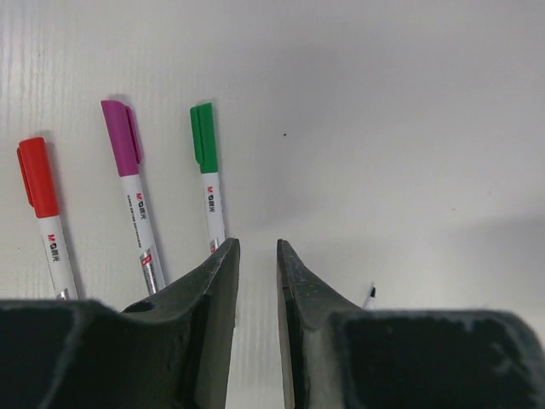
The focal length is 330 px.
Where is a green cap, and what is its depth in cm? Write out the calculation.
Position in the image: (201, 115)
Endpoints: (200, 105), (207, 172)
Size in the image = √((207 - 200)² + (172 - 105)²) = 67 px
Real size ≈ 3.9 cm
Depth = focal length × real size / size in the image = 330 × 3.9 / 67 = 19.2 cm
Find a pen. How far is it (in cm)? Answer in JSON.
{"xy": [117, 114], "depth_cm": 18.0}
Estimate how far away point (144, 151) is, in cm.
19.5
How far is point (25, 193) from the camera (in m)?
0.180
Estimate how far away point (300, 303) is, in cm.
8.1
